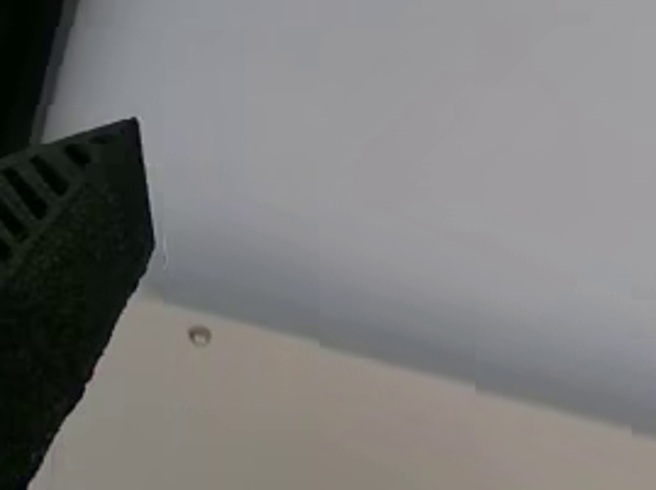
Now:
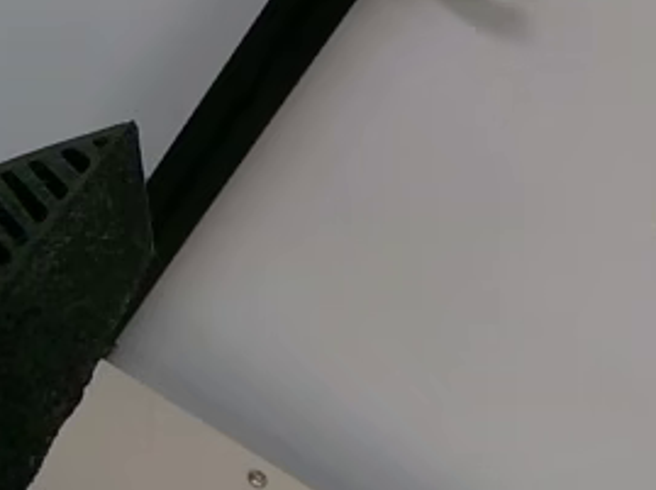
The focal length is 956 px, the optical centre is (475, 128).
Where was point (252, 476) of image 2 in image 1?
[193, 334]
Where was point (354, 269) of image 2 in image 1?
[237, 95]
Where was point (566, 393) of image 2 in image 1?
[502, 168]
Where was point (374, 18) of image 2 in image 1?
out of view
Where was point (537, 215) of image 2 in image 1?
out of view
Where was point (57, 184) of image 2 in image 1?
on the gripper
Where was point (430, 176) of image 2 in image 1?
out of view
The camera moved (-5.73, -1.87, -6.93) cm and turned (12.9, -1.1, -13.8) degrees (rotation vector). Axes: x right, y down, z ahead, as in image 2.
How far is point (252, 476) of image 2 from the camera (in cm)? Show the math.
In image 1: (193, 334)
Lens distortion: small
Without the rotation = (193, 334) rotated by (-12.9, 1.1, 13.8) degrees = (124, 492)
Shift in x = 124 - 252 = -128 px
Pixels from centre = 124 - 475 = -351 px
Depth = (focal length * move right - pixels from centre * move ahead) / shift = (956 * (-5.73) - (-351) * (-6.93)) / (-128) = (-5477.88 - 2432.43) / (-128) = -7910.31 / (-128) = 61.8 cm
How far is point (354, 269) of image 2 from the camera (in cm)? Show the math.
In image 1: (237, 95)
Lens distortion: small
Without the rotation = (237, 95) rotated by (-12.9, 1.1, 13.8) degrees = (243, 255)
Shift in x = 243 - 354 = -111 px
Pixels from centre = 243 - 475 = -232 px
Depth = (focal length * move right - pixels from centre * move ahead) / shift = (956 * (-5.73) - (-232) * (-6.93)) / (-111) = (-5477.88 - 1607.76) / (-111) = -7085.64 / (-111) = 63.8 cm
